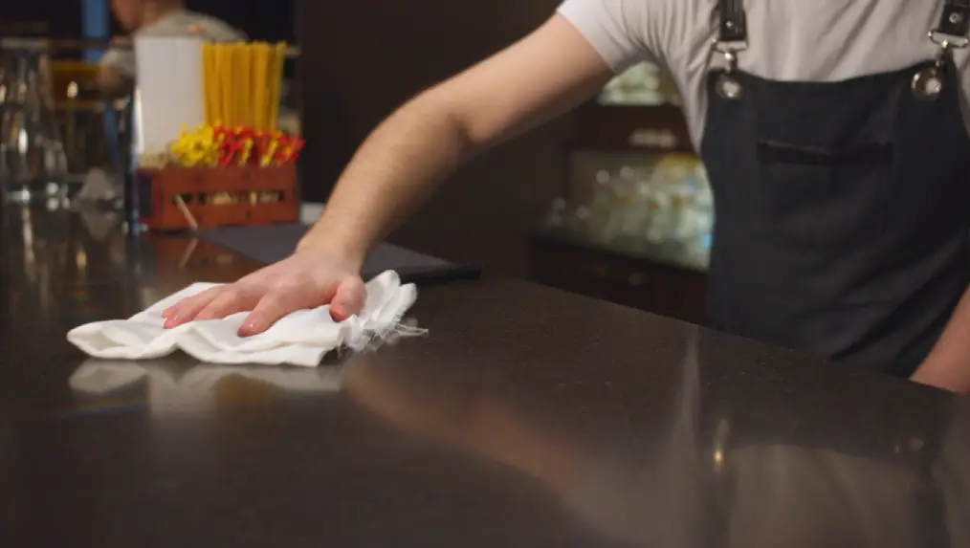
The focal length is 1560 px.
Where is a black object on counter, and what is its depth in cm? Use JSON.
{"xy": [373, 265], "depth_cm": 164.1}
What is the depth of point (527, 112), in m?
1.78
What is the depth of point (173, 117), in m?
2.13
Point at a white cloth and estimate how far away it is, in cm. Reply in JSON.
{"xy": [256, 349], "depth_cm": 129.8}
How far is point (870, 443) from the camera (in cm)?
115.8
